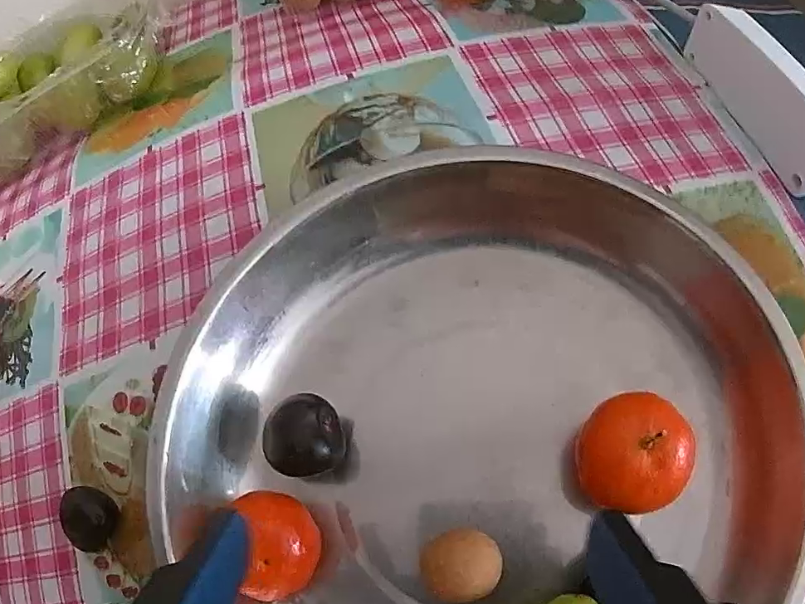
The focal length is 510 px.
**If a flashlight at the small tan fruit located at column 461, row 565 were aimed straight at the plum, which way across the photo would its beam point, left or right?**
left

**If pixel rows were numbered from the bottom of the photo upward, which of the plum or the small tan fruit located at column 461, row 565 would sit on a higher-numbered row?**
the plum

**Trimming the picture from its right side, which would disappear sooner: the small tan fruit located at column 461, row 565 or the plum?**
the small tan fruit

